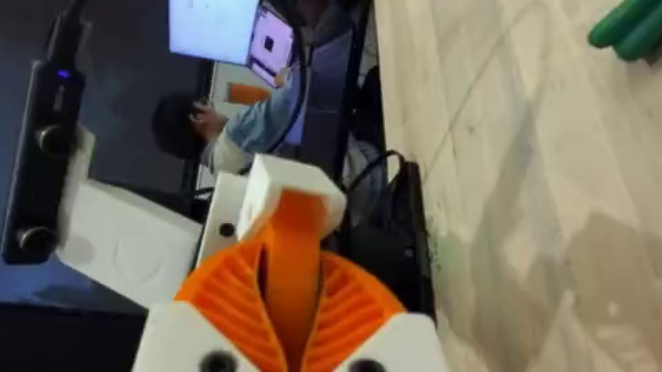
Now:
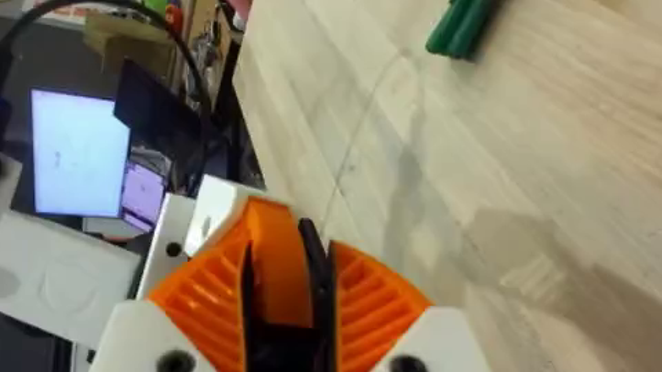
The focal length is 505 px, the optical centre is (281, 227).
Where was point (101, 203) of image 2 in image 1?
[230, 49]
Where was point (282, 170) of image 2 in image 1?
[400, 91]
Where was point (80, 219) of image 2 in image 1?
[211, 64]
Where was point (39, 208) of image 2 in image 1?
[172, 49]
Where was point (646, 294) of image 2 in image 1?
out of view
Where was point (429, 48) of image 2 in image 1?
[592, 40]
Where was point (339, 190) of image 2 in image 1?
[452, 144]
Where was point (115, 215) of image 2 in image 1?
[243, 62]
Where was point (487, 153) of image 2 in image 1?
[626, 196]
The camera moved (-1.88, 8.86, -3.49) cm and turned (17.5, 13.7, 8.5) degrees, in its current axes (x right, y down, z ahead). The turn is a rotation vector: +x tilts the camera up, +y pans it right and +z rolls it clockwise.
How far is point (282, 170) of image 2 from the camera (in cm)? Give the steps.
In image 1: (400, 91)
Lens distortion: small
Corrected for the turn = (400, 91) rotated by (-17.5, -13.7, -8.5) degrees = (266, 244)
Disparity in y = 244 - 170 = 74 px
Pixels from centre = 244 - 227 = 17 px
Depth = (focal length * move down - pixels from centre * move ahead) / disparity = (505 * 8.86 - 17 * (-3.49)) / 74 = (4474.3 - (-59.33)) / 74 = 4533.63 / 74 = 61.3 cm
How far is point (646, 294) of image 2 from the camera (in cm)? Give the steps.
In image 1: out of view, so can't triangulate
Depth by eye ~ 21.3 cm
